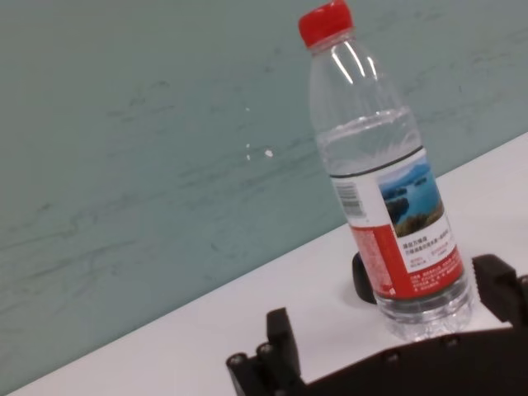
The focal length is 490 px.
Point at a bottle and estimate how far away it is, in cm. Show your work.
Pixel: (367, 135)
Edges: (334, 187), (425, 155)
Apparent span = sqrt((425 - 334)^2 + (187 - 155)^2) = 96 px
Real span ≈ 5.9 cm
Depth = focal length * real span / apparent span = 490 * 5.9 / 96 = 30.1 cm
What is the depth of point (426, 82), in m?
0.675
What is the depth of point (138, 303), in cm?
56.1
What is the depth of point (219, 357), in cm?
42.3
